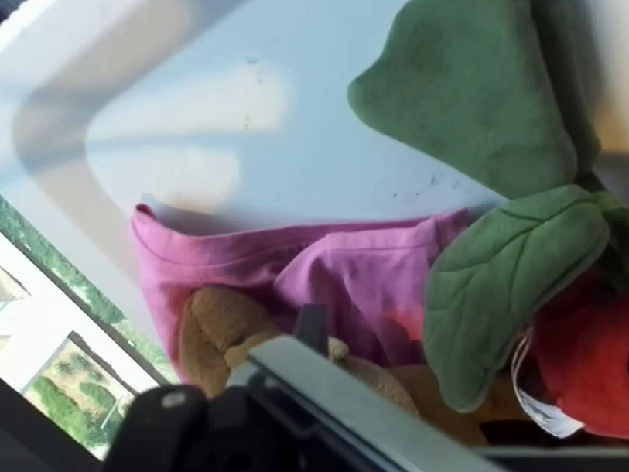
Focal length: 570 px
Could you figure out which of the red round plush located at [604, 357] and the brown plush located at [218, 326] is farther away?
The farther one is the brown plush.

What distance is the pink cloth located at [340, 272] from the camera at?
242 mm from the camera.

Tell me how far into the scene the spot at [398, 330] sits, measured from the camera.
About 239 mm from the camera.

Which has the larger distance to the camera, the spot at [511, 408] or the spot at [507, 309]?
The spot at [511, 408] is more distant.

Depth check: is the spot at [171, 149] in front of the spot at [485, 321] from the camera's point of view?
no

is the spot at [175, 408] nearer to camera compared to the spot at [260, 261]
yes

